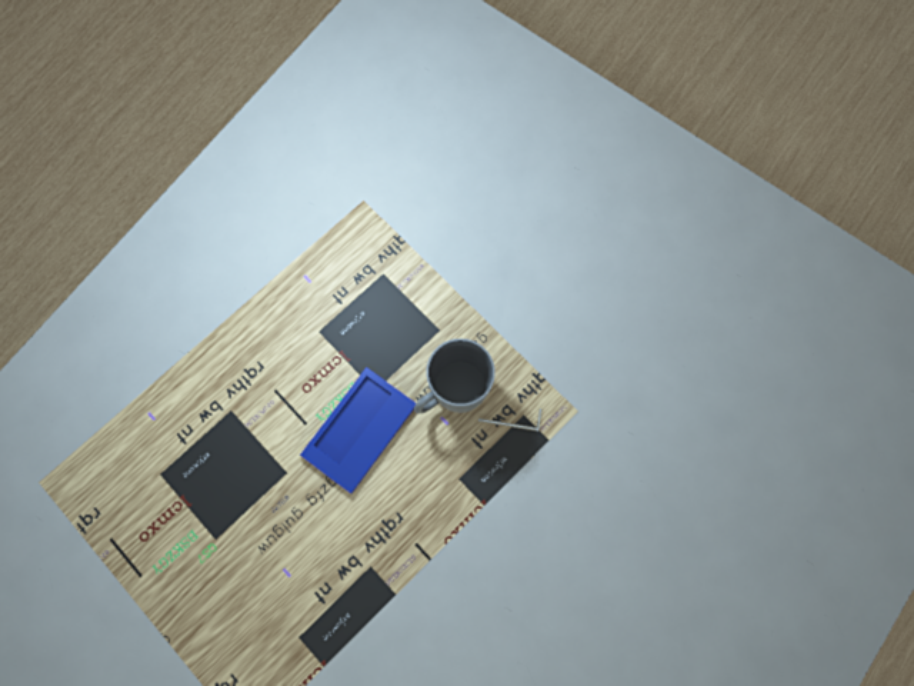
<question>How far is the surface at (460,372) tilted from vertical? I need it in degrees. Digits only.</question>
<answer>90</answer>
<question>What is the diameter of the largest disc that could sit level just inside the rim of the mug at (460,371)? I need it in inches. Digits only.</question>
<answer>3</answer>
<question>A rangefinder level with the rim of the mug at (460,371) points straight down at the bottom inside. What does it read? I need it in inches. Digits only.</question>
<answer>4</answer>
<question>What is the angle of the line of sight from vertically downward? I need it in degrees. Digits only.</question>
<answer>13</answer>
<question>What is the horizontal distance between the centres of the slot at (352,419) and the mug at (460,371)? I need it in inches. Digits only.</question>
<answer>6</answer>
